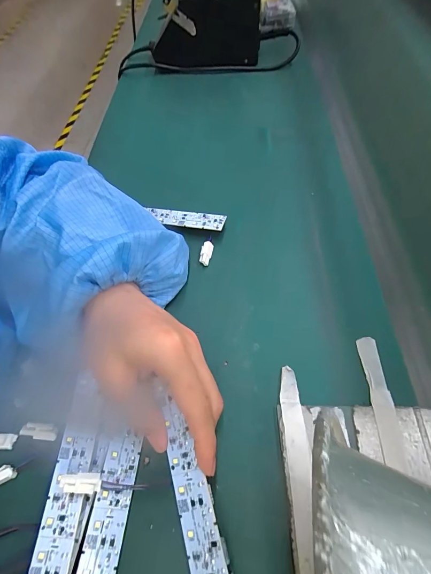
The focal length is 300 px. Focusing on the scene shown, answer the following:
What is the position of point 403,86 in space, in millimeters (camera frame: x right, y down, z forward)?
(445, -476, 722)

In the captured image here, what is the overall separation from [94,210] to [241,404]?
0.219m

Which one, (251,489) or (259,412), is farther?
(259,412)

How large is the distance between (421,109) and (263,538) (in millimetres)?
929

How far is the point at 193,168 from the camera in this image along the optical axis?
0.546 m

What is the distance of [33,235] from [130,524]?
0.241 meters

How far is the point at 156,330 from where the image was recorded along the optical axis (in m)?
0.203

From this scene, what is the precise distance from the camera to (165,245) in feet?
0.860

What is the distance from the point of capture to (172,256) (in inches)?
10.42

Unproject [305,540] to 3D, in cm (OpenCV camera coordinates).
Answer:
(5.6, 15.9, 19.5)

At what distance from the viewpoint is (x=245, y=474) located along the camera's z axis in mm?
220

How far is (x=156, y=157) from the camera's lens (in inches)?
21.91

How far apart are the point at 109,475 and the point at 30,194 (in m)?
0.250

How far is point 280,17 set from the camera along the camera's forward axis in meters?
0.577

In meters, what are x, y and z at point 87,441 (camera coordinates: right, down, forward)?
(-0.094, 0.112, 0.218)

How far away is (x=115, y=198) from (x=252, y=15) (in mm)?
483

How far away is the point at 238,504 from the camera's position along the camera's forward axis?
212 millimetres

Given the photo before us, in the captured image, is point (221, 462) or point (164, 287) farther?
point (164, 287)

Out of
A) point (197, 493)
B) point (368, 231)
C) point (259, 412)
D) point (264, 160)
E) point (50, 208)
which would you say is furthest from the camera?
point (264, 160)

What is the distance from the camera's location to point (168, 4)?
1.815 ft

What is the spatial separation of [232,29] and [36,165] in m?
0.461

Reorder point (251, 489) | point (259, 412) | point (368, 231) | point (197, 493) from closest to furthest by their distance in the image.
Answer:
point (197, 493), point (251, 489), point (259, 412), point (368, 231)
